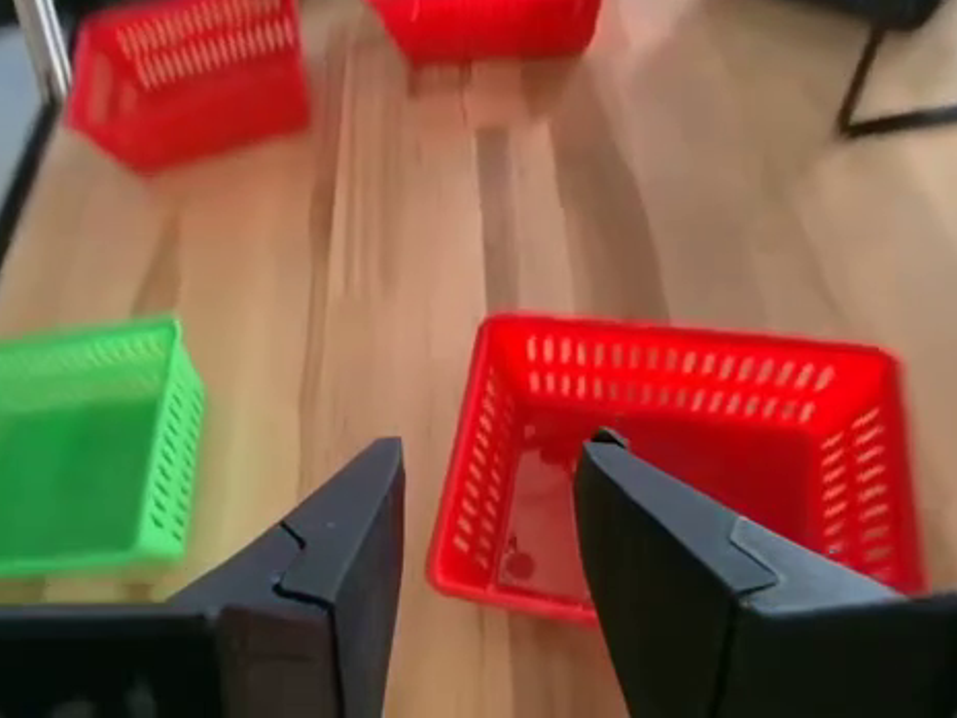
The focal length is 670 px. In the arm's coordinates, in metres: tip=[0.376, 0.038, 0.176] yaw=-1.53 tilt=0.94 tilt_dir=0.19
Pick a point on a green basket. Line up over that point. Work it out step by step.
Green basket: at (21, 480)
Going straight down, the gripper lands at: (551, 644)
Offset right in the image ≈ -0.263 m
Offset up in the image ≈ 0.084 m
Image right, in the arm's axes = (cos(yaw), sin(yaw)) = (cos(-1.53), sin(-1.53)) = (0.041, -0.999)
Image up, in the arm's axes = (-sin(yaw), cos(yaw)) = (0.999, 0.041)
Move = offset right × image right + offset up × image up = -0.263 × (0.041, -0.999) + 0.084 × (0.999, 0.041) = (0.073, 0.266) m
Target = tip + move = (0.376, 0.038) + (0.073, 0.266) = (0.449, 0.304) m
Length of the move = √(0.073² + 0.266²) = 0.276 m
Already lined up (within 0.02 m)? 0.276 ≥ 0.02, so no
